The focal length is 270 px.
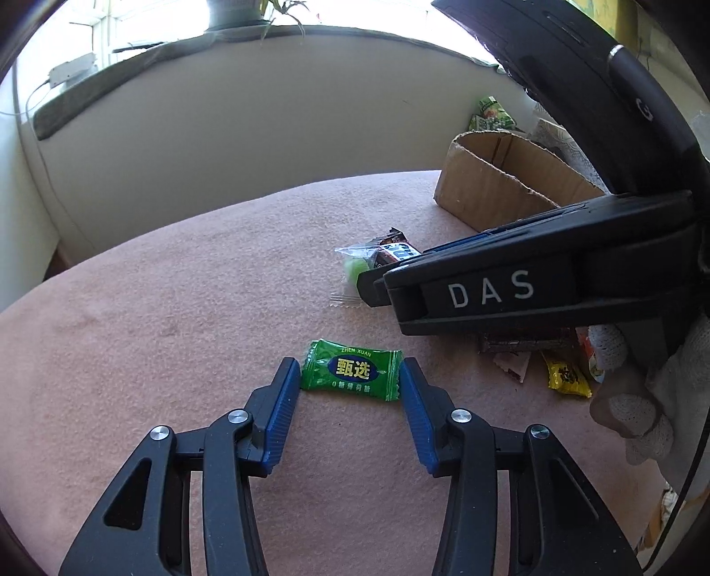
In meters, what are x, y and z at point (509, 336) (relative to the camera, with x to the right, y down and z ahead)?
(0.083, 0.022, 0.124)

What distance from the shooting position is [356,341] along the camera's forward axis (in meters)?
0.136

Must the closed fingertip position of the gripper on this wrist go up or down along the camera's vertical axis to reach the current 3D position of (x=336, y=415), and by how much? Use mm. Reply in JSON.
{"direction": "down", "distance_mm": 19}

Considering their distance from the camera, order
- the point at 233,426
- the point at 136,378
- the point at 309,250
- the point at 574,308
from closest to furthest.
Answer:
the point at 574,308 < the point at 233,426 < the point at 136,378 < the point at 309,250

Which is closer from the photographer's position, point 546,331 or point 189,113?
point 546,331

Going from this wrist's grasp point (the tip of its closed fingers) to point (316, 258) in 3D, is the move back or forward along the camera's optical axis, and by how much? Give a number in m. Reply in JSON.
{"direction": "forward", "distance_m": 0.040}

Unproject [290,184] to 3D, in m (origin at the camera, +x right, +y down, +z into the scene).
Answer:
(-0.144, -0.265, 0.612)

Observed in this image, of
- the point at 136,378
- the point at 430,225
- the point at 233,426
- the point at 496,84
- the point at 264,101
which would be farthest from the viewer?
the point at 496,84

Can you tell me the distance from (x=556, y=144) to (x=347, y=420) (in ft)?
4.163

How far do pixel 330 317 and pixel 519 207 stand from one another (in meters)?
0.147

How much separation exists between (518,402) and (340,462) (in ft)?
0.317

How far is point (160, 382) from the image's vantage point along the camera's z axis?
10.9 cm

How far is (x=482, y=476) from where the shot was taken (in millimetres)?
51

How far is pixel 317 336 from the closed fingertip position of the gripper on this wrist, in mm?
22

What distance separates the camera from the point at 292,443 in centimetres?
10.2

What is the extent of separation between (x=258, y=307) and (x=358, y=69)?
1.952 feet

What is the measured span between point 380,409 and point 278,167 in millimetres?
591

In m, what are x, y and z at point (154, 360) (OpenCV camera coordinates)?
(-0.104, 0.036, 0.115)

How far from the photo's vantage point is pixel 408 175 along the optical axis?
0.255 m

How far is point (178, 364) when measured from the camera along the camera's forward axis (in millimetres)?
117

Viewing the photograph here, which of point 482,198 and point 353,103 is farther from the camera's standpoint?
point 353,103

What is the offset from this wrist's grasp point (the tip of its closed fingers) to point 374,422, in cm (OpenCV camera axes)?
(1.1, 2.2, -2.0)

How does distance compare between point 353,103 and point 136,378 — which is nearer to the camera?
point 136,378

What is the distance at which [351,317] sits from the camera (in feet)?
0.474

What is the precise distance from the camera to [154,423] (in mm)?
95

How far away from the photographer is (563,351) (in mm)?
123

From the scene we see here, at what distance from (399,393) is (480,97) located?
2.978 ft
